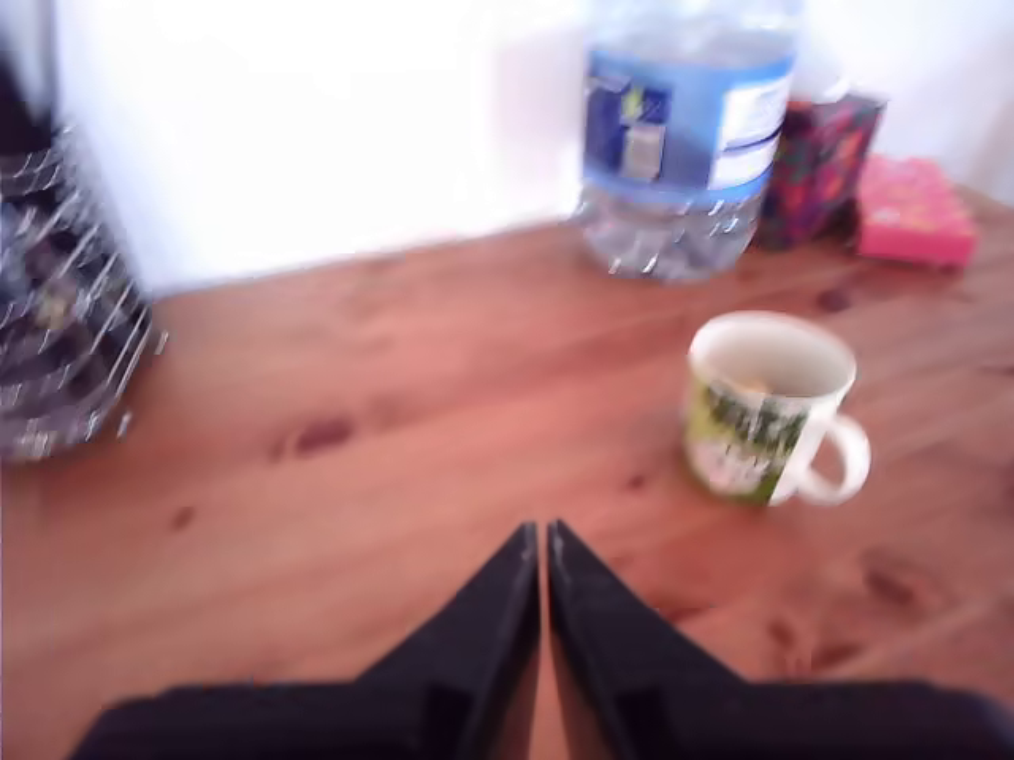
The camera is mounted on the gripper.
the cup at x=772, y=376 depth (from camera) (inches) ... 16.6
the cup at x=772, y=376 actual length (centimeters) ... 10.7
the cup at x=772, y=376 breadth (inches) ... 3.0
